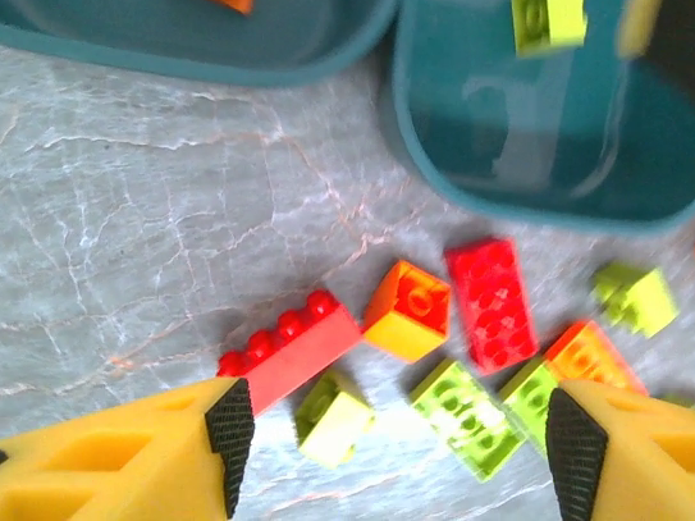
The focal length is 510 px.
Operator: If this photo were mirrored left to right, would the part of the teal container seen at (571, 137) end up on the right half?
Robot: no
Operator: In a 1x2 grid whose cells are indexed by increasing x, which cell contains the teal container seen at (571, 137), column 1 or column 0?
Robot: column 1
